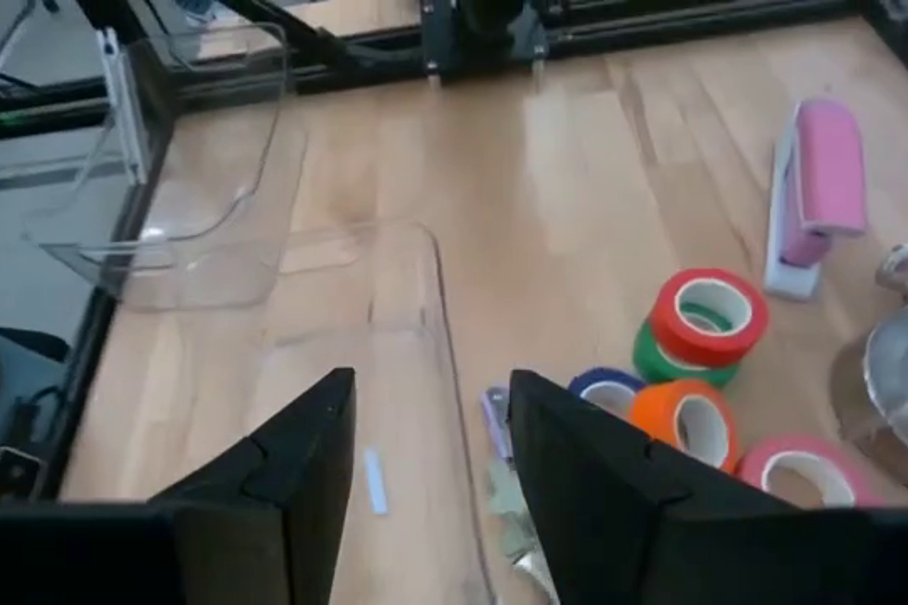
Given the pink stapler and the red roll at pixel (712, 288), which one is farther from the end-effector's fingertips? pink stapler
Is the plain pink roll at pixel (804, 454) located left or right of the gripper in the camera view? right
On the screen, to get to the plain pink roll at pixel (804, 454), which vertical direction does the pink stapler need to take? down
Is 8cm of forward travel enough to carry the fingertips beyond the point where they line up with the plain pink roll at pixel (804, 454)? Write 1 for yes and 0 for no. 0
